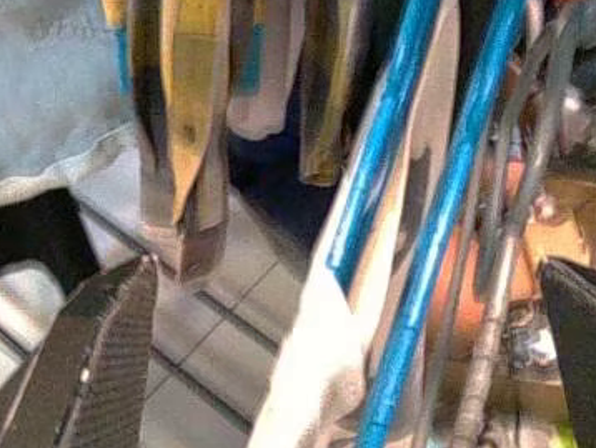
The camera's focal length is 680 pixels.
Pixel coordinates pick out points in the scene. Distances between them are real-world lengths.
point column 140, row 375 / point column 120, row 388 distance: 1.0 centimetres.
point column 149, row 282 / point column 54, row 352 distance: 2.5 centimetres.
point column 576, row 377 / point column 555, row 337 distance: 1.0 centimetres.
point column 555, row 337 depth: 11.2 centimetres.
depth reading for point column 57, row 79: 43.8 centimetres.
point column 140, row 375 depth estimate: 9.9 centimetres.
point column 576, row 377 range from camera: 10.3 centimetres.
